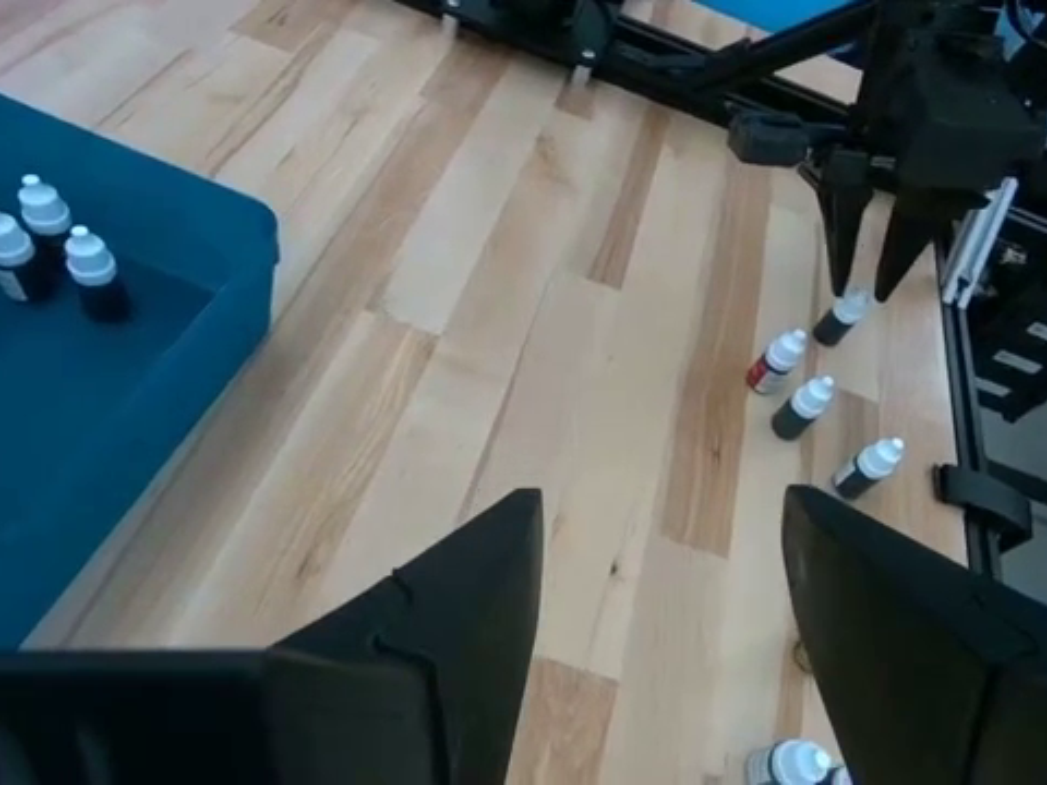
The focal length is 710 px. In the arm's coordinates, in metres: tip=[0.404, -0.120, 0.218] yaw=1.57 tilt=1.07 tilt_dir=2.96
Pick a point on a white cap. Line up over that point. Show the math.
White cap: at (44, 210)
Going straight down, the gripper lands: below the picture
Error right in the picture ≈ -0.223 m
Error up in the picture ≈ 0.210 m
Picture right, in the arm's axes = (cos(yaw), sin(yaw)) = (cos(1.57), sin(1.57)) = (0.001, 1.000)
Picture up, in the arm's axes = (-sin(yaw), cos(yaw)) = (-1.000, 0.001)
Move = error right × picture right + error up × picture up = -0.223 × (0.001, 1.000) + 0.210 × (-1.000, 0.001) = (-0.210, -0.223) m
New position = tip + move = (0.404, -0.120) + (-0.210, -0.223) = (0.194, -0.343) m
Distance to move = √((-0.210)² + (-0.223)²) = 0.306 m
Lined up already (within 0.02 m)? 0.306 ≥ 0.02, so no
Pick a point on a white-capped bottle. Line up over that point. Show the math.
White-capped bottle: at (766, 373)
Going straight down, the gripper lands: below the picture
Error right in the picture ≈ 0.144 m
Error up in the picture ≈ 0.220 m
Picture right, in the arm's axes = (cos(yaw), sin(yaw)) = (cos(1.57), sin(1.57)) = (0.001, 1.000)
Picture up, in the arm's axes = (-sin(yaw), cos(yaw)) = (-1.000, 0.001)
Move = error right × picture right + error up × picture up = 0.144 × (0.001, 1.000) + 0.220 × (-1.000, 0.001) = (-0.220, 0.144) m
New position = tip + move = (0.404, -0.120) + (-0.220, 0.144) = (0.184, 0.024) m
Distance to move = √((-0.220)² + 0.144²) = 0.263 m
Lined up already (within 0.02 m)? 0.263 ≥ 0.02, so no
